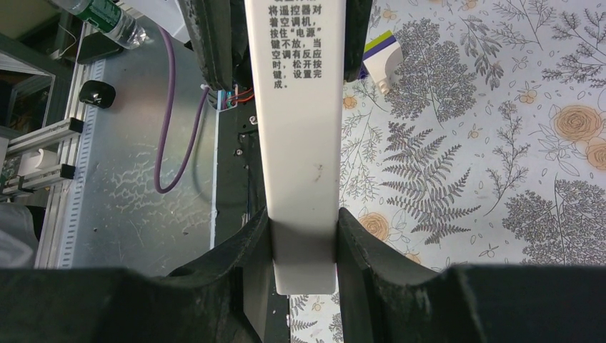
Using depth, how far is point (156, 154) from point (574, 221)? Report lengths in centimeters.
~59.5 cm
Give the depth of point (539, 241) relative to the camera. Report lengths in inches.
Looks like 11.9 in.
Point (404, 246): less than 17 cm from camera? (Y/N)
N
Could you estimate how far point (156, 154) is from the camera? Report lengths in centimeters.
I'd estimate 55.6 cm.
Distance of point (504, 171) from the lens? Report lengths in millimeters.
Approximately 330 mm.
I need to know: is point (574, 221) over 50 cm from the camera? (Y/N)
N
